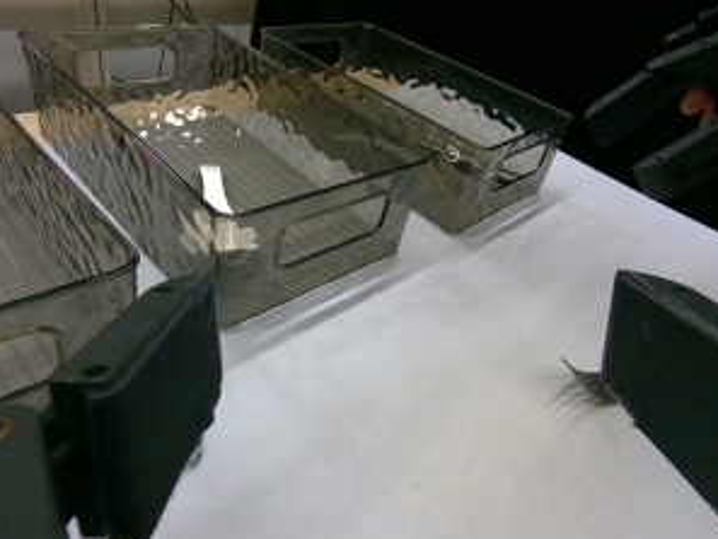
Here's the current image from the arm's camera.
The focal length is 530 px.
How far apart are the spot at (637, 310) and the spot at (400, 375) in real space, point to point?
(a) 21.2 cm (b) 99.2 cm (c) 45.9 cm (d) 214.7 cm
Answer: a
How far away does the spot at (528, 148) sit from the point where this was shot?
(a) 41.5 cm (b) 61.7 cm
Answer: a
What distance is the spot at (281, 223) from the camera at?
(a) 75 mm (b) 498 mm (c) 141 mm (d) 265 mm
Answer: d
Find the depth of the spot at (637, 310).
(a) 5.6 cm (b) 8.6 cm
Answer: b
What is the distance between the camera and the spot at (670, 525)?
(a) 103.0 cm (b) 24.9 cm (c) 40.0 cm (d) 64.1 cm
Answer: b
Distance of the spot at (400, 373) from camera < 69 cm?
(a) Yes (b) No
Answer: a
